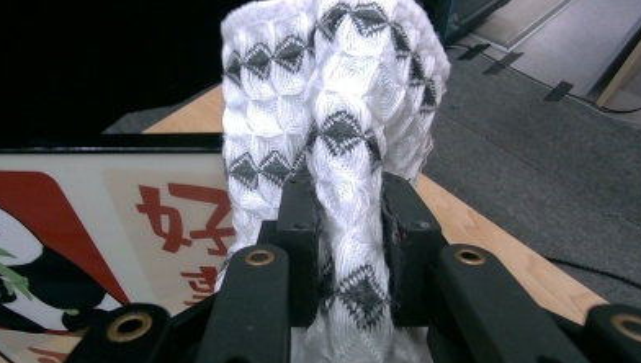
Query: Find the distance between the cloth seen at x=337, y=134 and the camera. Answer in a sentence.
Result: The cloth seen at x=337, y=134 is at a depth of 78 millimetres.
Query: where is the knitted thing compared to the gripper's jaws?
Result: it's pinched between the two black jaws.
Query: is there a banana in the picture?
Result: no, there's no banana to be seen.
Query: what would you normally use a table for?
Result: it's for putting things on so you can work or eat at it.
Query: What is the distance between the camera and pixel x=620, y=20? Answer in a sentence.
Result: From where the picture was taken, pixel x=620, y=20 is about 1626 millimetres away.
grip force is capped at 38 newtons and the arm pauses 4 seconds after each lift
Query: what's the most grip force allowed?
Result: 38 newtons
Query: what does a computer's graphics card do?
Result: it works out the images that get shown on the screen.
